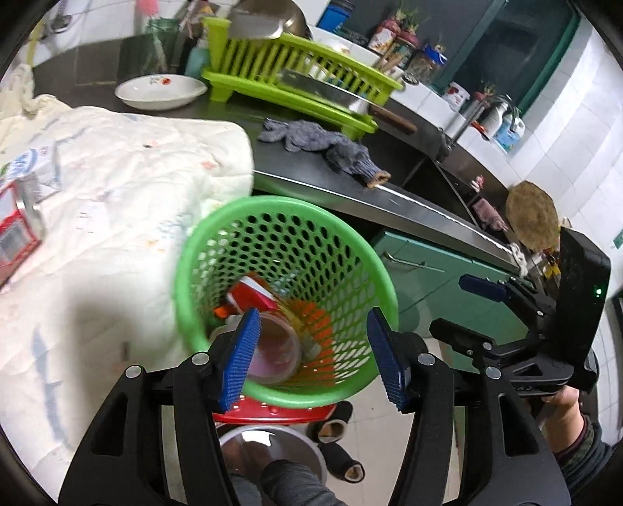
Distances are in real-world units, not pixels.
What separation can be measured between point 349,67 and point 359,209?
28.4 centimetres

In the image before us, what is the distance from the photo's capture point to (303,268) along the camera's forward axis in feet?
1.37

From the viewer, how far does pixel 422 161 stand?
0.82 m

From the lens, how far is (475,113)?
667 mm

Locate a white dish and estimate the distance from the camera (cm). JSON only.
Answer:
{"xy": [159, 91], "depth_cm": 33.1}

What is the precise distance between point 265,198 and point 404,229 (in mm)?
258

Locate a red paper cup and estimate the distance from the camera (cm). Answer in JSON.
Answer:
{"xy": [272, 346], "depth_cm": 24.4}

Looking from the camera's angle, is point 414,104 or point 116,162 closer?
point 116,162

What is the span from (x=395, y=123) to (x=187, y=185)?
0.41m

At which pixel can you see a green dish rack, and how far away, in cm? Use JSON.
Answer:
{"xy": [259, 89], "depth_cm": 37.2}

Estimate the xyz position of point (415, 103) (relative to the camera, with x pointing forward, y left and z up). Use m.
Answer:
(0.689, -0.366, 0.532)

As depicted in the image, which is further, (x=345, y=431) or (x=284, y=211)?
(x=345, y=431)

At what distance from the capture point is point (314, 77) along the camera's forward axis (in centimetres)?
37.6

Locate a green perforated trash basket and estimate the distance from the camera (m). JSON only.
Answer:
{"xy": [286, 217], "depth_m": 0.347}

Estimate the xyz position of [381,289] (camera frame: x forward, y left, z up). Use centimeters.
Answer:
(32.0, -9.4, -5.3)

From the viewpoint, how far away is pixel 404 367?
0.238ft

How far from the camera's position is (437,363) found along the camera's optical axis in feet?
0.23

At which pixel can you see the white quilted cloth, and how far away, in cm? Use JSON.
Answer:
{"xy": [116, 187], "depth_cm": 17.7}

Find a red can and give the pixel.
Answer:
(15,222)

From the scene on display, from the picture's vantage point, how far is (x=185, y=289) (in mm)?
200

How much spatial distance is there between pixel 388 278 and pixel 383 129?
62.2cm

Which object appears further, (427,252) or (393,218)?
(427,252)

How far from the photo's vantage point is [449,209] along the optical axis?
2.252 feet
